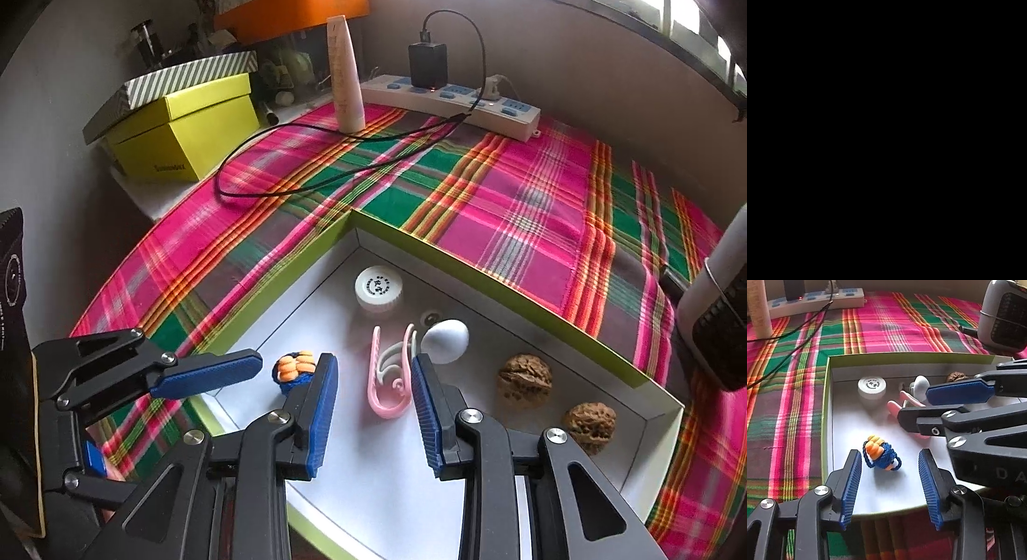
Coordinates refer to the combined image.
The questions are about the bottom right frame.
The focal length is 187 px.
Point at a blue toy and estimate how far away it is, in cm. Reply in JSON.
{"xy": [880, 457], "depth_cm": 13.1}
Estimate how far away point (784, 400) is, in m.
0.179
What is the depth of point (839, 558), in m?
0.096
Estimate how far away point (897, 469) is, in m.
0.140
